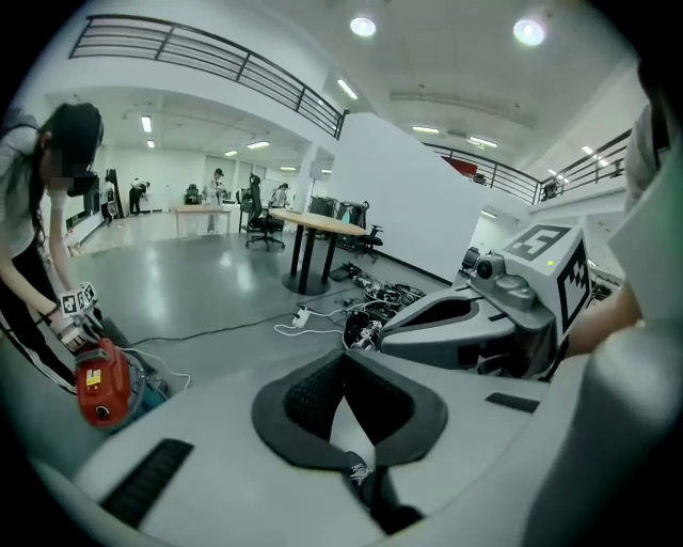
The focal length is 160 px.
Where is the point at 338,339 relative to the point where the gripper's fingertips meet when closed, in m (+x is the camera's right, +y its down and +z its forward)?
(-0.033, 0.495, 1.109)

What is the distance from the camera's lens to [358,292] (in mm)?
2001

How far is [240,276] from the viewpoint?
1.66m

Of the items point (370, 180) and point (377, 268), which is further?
point (370, 180)

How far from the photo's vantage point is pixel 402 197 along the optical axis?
3501 millimetres

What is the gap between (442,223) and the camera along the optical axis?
3211 mm

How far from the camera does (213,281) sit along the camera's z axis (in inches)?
56.09

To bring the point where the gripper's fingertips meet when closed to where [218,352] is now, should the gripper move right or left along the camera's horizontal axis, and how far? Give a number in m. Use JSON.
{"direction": "left", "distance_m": 0.793}

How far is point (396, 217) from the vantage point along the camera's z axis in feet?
12.09

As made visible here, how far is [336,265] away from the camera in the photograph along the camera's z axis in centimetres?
275.8

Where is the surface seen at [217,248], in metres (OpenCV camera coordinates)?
(-1.954, -0.342, 2.143)

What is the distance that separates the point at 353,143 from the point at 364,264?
3431mm

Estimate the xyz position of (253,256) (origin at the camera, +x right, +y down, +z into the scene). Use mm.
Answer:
(-1306, -196, 2198)

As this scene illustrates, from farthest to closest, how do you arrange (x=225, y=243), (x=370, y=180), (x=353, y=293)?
(x=370, y=180) > (x=225, y=243) > (x=353, y=293)

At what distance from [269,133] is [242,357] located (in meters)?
4.59

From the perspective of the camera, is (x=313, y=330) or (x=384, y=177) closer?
(x=313, y=330)

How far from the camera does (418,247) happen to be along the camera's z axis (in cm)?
358.0

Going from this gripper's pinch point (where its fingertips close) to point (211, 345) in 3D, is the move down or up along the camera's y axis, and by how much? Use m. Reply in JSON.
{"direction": "down", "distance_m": 0.442}

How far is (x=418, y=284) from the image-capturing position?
2.86m

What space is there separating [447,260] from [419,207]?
136.7 cm

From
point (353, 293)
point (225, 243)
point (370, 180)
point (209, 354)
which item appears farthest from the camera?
point (370, 180)

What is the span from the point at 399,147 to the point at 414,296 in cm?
356.6

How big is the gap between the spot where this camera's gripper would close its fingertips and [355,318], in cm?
115.2

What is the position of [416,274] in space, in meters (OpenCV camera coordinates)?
(1.707, 0.087, 3.484)

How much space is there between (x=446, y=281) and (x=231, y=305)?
4052mm

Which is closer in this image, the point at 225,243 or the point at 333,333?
the point at 333,333

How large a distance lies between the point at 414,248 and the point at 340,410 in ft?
11.94
